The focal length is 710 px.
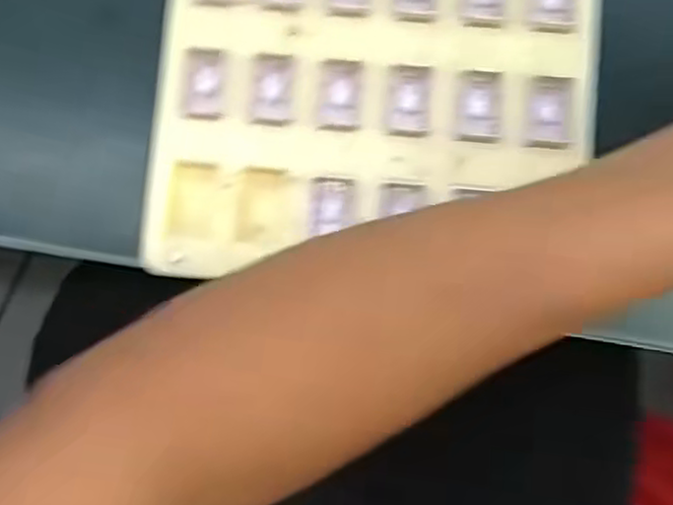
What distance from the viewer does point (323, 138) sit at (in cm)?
32.7

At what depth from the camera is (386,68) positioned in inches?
12.86

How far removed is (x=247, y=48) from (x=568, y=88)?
149mm

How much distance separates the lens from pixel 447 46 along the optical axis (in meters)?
0.328

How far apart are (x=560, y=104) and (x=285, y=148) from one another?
0.421 ft

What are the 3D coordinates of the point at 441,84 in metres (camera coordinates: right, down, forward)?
(0.049, -0.078, 0.327)

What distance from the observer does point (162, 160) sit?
0.325 metres

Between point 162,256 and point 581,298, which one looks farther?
point 162,256

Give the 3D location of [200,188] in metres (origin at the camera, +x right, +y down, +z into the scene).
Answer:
(-0.062, -0.030, 0.325)

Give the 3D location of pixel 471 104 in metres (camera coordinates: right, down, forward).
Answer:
(0.063, -0.069, 0.327)

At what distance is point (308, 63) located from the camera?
325mm

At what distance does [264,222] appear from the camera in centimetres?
32.5

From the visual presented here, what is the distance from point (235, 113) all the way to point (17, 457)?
177mm

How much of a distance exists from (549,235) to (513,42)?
141 mm

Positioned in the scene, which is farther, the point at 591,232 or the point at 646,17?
the point at 646,17

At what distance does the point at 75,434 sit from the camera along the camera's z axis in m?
0.207

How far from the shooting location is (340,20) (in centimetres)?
32.7

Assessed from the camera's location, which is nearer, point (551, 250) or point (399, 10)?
point (551, 250)

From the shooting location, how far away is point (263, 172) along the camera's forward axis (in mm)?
326

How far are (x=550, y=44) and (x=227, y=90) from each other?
0.152 meters
